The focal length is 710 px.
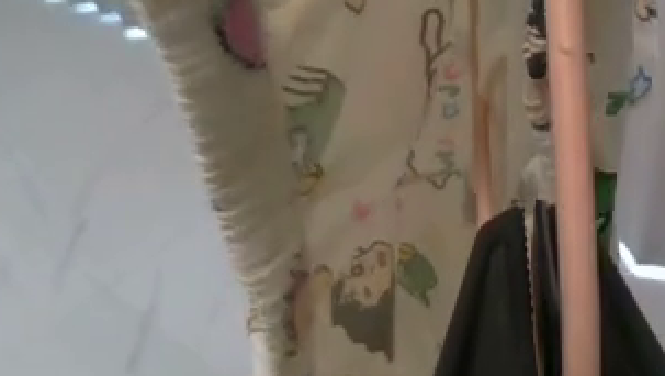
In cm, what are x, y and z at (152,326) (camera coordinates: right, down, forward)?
(-37.2, 29.4, 157.2)

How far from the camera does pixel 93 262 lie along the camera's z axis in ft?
5.748

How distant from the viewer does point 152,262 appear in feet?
5.627

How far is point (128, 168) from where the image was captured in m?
1.985

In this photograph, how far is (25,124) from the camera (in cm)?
222.1

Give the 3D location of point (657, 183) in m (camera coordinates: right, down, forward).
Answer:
(0.610, -0.012, 1.264)

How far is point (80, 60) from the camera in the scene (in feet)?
7.962

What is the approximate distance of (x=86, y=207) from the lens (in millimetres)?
1905

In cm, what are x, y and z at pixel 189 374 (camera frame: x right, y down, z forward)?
(-27.8, 37.1, 145.7)

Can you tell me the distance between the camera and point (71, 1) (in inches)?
106.84

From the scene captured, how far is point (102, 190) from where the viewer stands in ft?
6.358

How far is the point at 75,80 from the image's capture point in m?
2.354

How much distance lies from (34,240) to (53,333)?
32.5 cm
